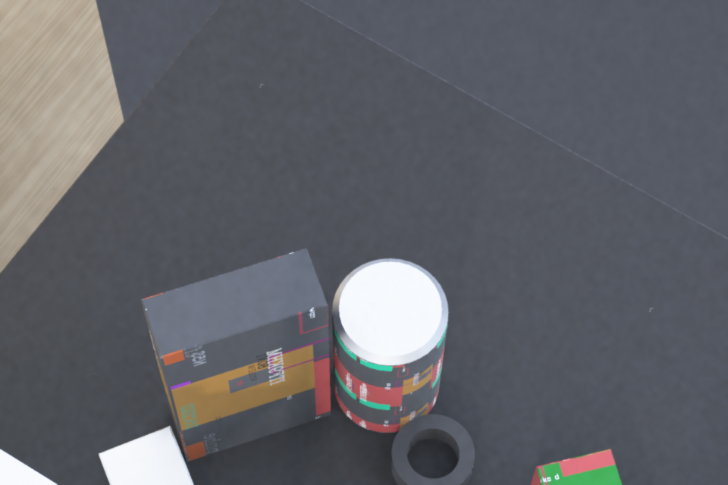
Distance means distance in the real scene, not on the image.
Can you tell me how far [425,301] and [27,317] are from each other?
280 mm

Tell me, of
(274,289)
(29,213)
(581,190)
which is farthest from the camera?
(29,213)

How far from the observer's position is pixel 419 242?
1153 mm

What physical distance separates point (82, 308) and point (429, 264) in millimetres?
225

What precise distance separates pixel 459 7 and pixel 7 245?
0.791 m

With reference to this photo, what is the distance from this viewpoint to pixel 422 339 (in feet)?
3.254

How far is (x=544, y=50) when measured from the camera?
7.004 ft

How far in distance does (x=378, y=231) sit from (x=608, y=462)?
0.724 feet

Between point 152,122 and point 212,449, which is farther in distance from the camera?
point 152,122

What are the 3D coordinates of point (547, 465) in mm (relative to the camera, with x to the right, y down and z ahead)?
(109, 133, 1049)

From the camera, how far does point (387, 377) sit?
100.5cm

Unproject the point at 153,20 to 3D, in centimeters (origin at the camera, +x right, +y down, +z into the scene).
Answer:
(-25.6, -27.0, 214.9)

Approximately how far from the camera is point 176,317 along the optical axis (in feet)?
3.085

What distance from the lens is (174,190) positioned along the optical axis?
1168 millimetres

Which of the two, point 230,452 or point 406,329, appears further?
point 230,452

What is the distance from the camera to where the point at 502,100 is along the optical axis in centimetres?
210.5

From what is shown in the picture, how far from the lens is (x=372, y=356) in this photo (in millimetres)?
989

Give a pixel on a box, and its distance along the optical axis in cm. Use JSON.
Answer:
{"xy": [243, 353], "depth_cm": 96.4}
